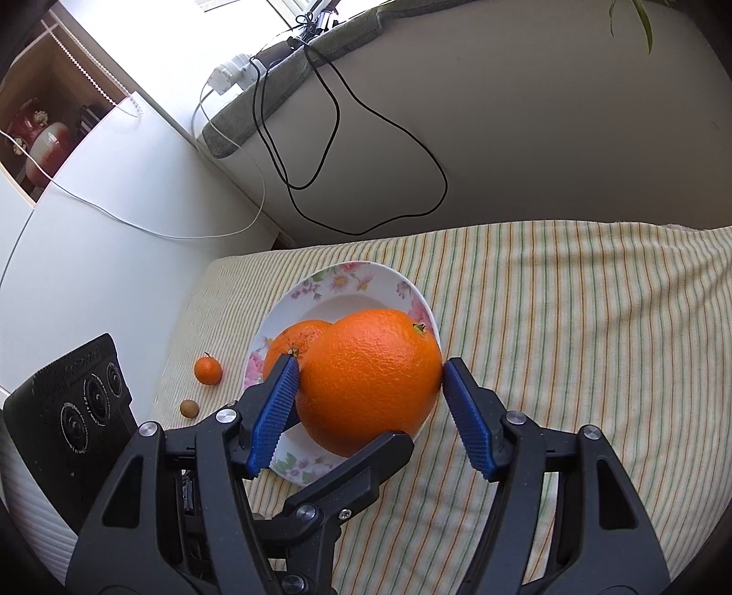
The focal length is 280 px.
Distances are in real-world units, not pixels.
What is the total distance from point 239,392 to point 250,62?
48.0 cm

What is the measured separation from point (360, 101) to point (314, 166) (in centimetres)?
16.0

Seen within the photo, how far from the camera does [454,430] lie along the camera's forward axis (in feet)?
0.500

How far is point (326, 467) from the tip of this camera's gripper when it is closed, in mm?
89

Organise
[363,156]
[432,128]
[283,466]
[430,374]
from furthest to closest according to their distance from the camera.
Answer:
1. [363,156]
2. [432,128]
3. [283,466]
4. [430,374]

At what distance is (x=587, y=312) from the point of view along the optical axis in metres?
0.140

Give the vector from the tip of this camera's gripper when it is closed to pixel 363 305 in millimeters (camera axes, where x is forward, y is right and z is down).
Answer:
(92, -4, -23)

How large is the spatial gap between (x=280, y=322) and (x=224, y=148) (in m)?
0.392

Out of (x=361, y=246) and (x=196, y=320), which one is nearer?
(x=361, y=246)

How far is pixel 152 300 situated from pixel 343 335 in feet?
1.601

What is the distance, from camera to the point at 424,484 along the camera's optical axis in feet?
0.464

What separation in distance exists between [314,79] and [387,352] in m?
0.358

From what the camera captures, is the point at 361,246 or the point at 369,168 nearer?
the point at 361,246

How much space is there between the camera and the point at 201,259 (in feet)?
1.614

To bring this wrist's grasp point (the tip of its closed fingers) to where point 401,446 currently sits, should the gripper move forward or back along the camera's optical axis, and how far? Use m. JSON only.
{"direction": "back", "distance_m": 0.038}

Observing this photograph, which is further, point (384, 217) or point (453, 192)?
point (384, 217)

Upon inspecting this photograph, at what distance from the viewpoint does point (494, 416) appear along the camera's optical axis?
7.3 cm

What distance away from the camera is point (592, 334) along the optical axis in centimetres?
13.2

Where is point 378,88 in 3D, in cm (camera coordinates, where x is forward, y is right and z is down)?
(28.8, 1.3, -25.0)

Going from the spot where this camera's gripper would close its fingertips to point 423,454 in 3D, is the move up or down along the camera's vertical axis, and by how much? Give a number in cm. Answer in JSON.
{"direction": "down", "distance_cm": 6.8}

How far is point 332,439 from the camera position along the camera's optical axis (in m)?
0.104

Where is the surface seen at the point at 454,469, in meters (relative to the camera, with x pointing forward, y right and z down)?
(0.139, 0.052, 0.109)

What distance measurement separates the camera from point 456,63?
0.229m

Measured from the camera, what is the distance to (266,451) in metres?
0.072

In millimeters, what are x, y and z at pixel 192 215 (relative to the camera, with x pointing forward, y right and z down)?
(470, -349, -145)

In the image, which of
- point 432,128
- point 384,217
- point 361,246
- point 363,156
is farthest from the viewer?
point 384,217

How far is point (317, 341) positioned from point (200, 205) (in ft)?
1.709
